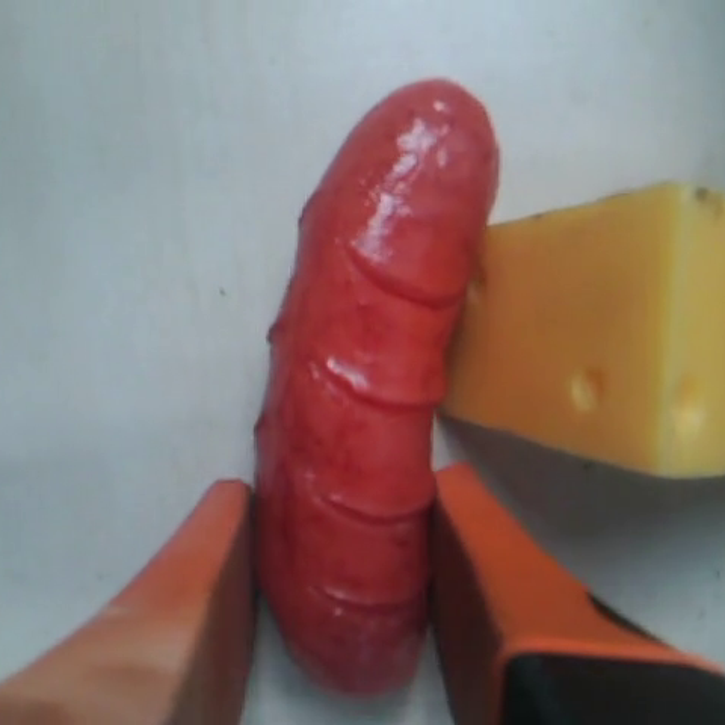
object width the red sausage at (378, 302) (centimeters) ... 2.6
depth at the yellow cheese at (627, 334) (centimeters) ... 9.1
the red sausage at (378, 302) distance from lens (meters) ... 0.103
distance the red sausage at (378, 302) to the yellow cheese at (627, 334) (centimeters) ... 3.2
